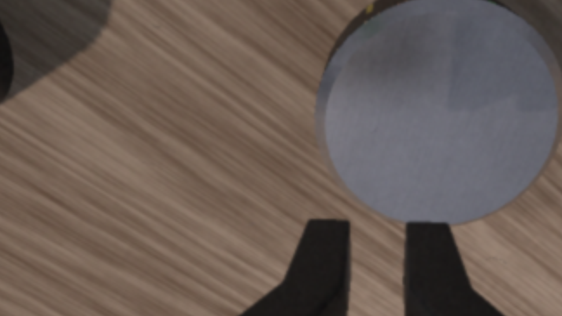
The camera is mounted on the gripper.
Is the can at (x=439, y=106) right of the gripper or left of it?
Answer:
right
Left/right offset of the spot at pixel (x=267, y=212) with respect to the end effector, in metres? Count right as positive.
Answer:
-0.050
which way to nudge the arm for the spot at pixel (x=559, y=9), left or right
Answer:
right
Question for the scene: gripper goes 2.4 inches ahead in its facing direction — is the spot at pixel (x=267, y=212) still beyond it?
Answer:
yes
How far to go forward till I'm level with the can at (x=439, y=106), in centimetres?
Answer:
6.5
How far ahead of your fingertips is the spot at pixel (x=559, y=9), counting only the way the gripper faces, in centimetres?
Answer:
10.1
